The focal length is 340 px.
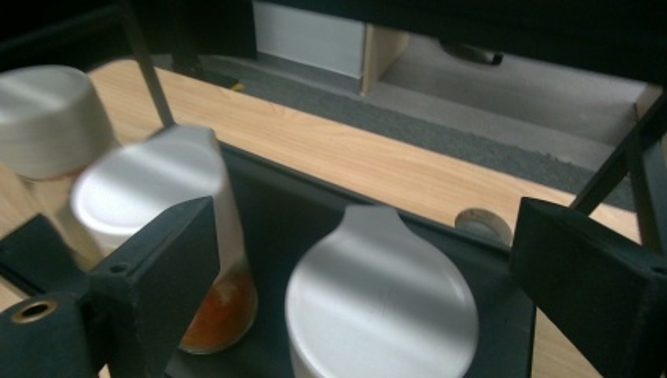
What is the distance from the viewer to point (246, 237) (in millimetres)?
279

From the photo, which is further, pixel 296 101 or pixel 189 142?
pixel 296 101

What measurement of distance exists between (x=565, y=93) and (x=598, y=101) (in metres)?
0.148

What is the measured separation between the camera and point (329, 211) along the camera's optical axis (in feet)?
0.988

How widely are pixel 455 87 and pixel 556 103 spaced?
1.581ft

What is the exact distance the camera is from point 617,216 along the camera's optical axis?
0.324 m

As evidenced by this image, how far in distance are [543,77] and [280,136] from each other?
1937mm

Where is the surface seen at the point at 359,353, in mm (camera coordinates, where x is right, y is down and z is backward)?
(8, 46, -95)

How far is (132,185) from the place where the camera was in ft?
0.454

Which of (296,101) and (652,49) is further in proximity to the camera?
(296,101)

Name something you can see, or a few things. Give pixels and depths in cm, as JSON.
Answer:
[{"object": "orange jar", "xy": [148, 196], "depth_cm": 13.4}]

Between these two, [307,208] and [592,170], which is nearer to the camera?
[307,208]

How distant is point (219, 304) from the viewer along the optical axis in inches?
7.13

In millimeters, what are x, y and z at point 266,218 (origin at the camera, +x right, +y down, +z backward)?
(-56, 24, -294)

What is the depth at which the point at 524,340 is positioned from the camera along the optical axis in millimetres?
231

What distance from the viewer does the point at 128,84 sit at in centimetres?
45.5

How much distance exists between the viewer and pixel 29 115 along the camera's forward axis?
6.18 inches

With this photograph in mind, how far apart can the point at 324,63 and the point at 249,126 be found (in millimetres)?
1365
